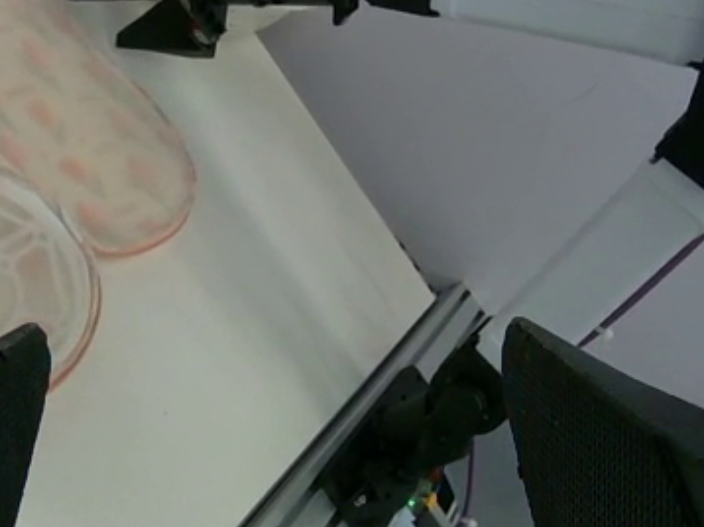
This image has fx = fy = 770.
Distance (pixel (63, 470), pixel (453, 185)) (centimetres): 58.4
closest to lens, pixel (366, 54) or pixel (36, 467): pixel (36, 467)
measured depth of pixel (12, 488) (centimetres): 12.6
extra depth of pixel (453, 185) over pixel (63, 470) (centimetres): 46.1
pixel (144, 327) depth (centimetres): 54.2
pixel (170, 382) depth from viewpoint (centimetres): 53.8
